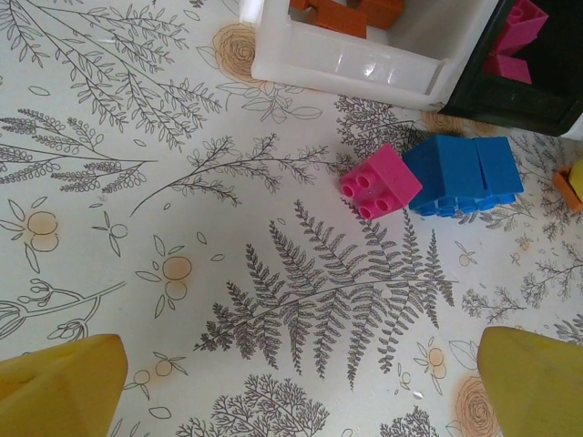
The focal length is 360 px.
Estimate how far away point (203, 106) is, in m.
0.19
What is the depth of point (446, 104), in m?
0.21
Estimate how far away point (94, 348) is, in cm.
8.2
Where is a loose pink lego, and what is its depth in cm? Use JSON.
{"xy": [380, 180], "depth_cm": 18.5}
